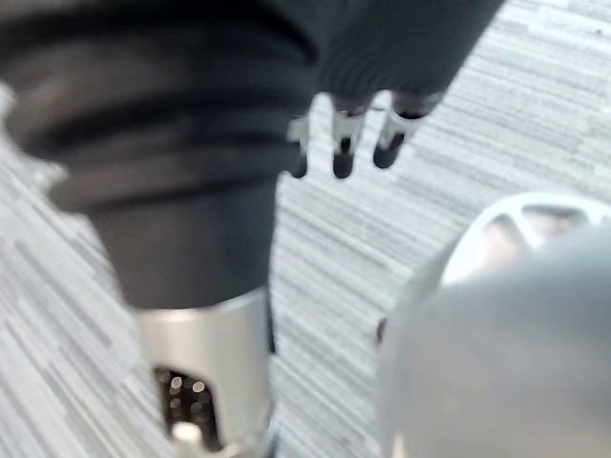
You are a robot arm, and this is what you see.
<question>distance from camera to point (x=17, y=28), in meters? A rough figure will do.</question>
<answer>0.04 meters</answer>
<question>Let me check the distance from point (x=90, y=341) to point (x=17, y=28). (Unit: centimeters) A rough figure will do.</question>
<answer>89 centimeters</answer>
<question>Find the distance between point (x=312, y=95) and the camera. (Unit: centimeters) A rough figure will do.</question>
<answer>6 centimeters</answer>
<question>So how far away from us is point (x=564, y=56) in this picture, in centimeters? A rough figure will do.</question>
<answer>55 centimeters</answer>
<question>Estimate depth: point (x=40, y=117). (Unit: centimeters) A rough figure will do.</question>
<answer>4 centimeters</answer>
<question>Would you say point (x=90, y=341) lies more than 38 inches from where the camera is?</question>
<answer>no</answer>
